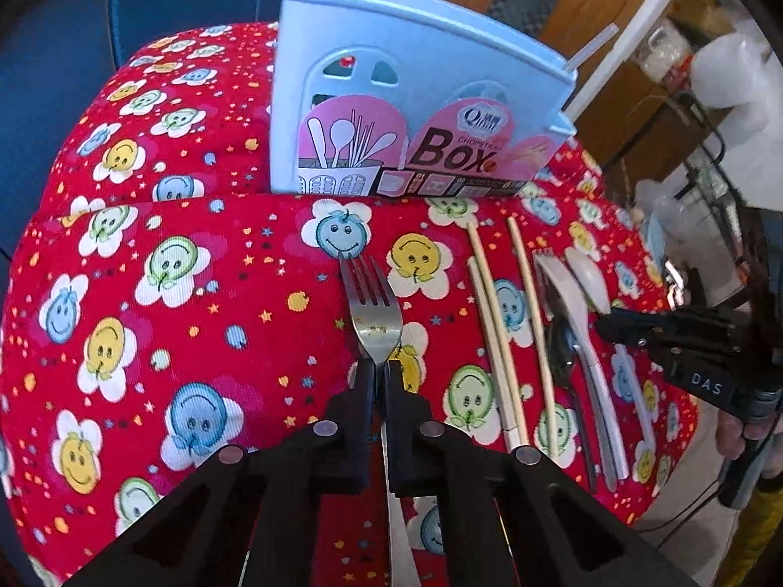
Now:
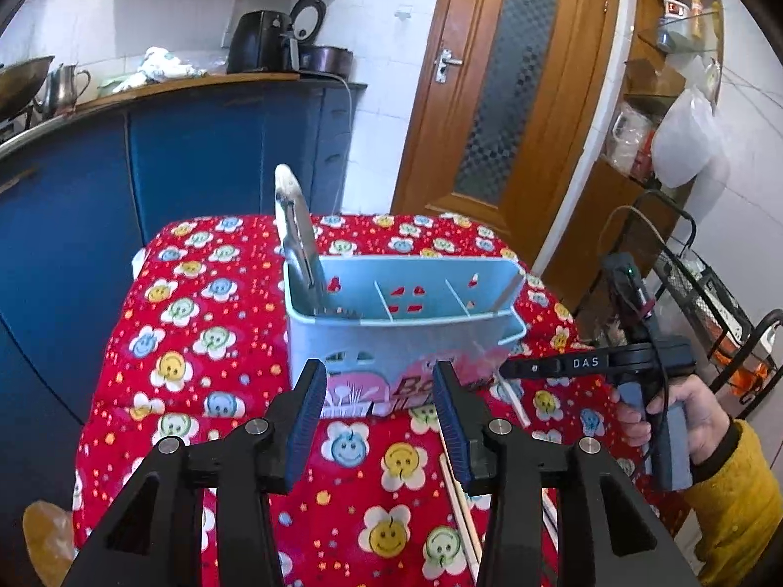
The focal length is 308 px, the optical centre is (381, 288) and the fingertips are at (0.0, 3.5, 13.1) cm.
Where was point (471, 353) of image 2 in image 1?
[519, 123]
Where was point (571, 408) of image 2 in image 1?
[607, 254]
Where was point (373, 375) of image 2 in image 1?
[391, 110]
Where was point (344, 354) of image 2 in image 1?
[354, 63]
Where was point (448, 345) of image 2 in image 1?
[496, 91]
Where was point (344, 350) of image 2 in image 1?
[356, 52]
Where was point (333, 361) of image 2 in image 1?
[335, 76]
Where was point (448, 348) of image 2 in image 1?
[495, 95]
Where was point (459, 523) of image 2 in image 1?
[493, 359]
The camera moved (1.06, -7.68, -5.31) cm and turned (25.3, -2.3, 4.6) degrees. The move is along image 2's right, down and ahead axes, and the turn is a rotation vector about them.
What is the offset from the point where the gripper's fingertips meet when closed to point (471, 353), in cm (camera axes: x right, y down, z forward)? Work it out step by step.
In image 1: (519, 123)
Lens distortion: too large to triangulate
Estimated depth ≈ 21.4 cm
Right of the camera ≈ 6.6 cm
Down from the camera ≈ 4.7 cm
From the fingertips = (right, down, depth) − fingertips = (6.6, 4.7, 21.4) − (0.0, 3.5, 13.1) = (6.6, 1.2, 8.3) cm
Between the fingers? no
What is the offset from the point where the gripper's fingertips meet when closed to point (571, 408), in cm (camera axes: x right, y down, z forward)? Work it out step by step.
In image 1: (607, 254)
Lens distortion: large, but it mostly cancels out here
Without the rotation = (607, 254) rotated by (-25.3, 2.3, -4.6) degrees = (638, 374)
Shift in x = 638 − 571 = 67 px
Pixels from centre = 638 − 381 = 257 px
Depth = (focal length × move right − pixels from centre × move ahead) / shift = (308 × 1.06 − 257 × (-5.31)) / 67 = (326.48 − (-1364.67)) / 67 = 1691.15 / 67 = 25.2 cm
Right of the camera ≈ 19.3 cm
Down from the camera ≈ 12.1 cm
From the fingertips = (right, down, depth) − fingertips = (19.3, 12.1, 25.2) − (0.0, 3.5, 13.1) = (19.3, 8.6, 12.1) cm
Between the fingers? no
